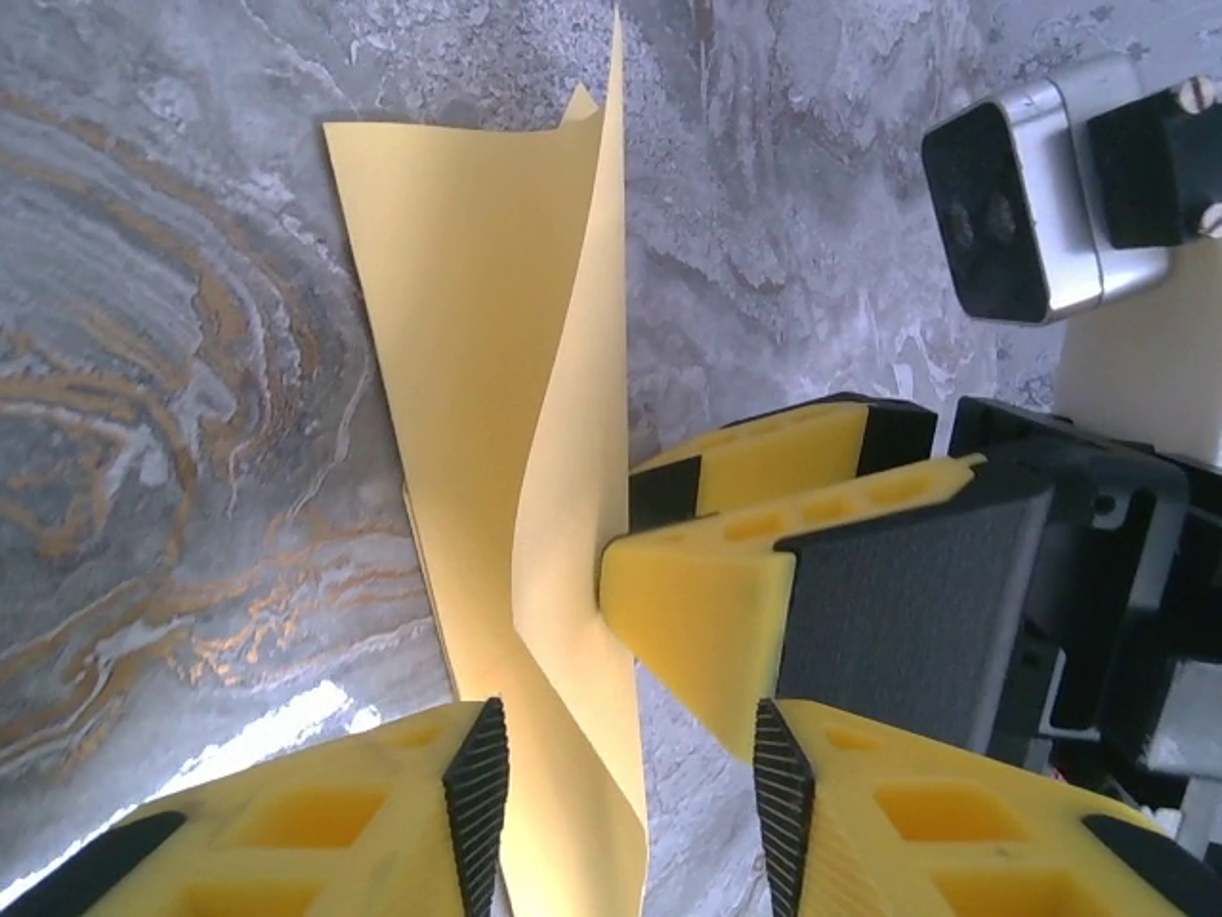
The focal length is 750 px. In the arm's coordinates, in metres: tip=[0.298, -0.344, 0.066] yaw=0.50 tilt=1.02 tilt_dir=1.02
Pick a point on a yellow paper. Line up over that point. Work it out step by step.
Yellow paper: at (485, 237)
Spot straight below the gripper: (369, 669)
Error right in the image ≈ 0.024 m
Error up in the image ≈ 0.076 m
Image right, in the arm's axes = (cos(yaw), sin(yaw)) = (cos(0.50), sin(0.50)) = (0.878, 0.479)
Image up, in the arm's axes = (-sin(yaw), cos(yaw)) = (-0.479, 0.878)
Move = error right × image right + error up × image up = 0.024 × (0.878, 0.479) + 0.076 × (-0.479, 0.878) = (-0.015, 0.078) m
Target = tip + move = (0.298, -0.344) + (-0.015, 0.078) = (0.283, -0.266) m
Length of the move = √((-0.015)² + 0.078²) = 0.079 m
Already lined up (within 0.02 m)? 0.079 ≥ 0.02, so no
